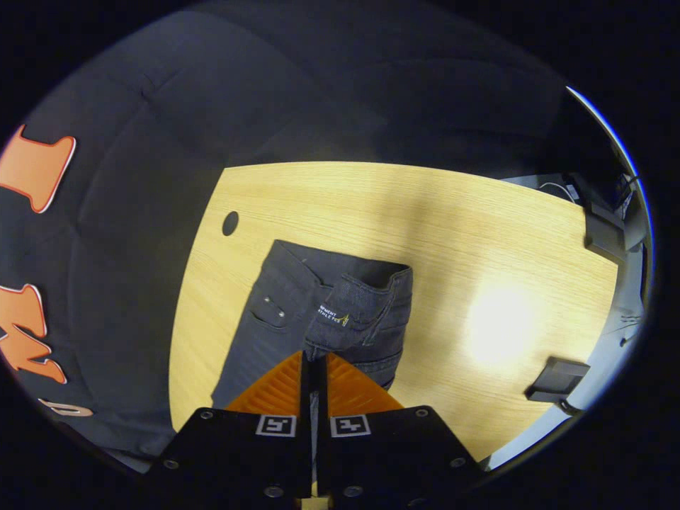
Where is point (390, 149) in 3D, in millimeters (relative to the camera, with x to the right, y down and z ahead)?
(198, -437, 743)

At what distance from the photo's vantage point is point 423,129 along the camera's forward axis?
0.68m

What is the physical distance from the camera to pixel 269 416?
0.06m

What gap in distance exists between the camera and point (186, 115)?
279mm

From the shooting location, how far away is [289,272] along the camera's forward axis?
0.994 ft

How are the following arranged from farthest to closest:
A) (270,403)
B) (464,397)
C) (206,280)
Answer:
1. (206,280)
2. (464,397)
3. (270,403)

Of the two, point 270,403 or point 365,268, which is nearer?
point 270,403

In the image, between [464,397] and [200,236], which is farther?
[200,236]

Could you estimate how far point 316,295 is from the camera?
0.27m

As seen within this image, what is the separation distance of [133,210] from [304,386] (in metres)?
0.44

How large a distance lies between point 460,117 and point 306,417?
3.066 feet

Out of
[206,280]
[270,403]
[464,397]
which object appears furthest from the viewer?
[206,280]

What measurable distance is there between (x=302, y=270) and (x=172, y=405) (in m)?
0.71

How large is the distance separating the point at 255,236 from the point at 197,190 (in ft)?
0.66

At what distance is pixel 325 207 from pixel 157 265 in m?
0.38

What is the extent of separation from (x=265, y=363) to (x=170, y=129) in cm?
49.7

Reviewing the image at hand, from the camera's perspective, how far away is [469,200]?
233mm

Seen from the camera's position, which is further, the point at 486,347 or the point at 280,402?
the point at 486,347

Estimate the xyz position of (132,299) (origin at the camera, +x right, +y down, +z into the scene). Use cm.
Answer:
(-43.7, 10.6, 32.1)

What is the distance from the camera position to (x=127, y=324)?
315mm

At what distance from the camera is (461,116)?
577 mm

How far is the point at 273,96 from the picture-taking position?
0.38 metres

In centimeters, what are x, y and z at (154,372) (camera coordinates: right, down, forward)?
(-51.0, 38.2, 39.1)
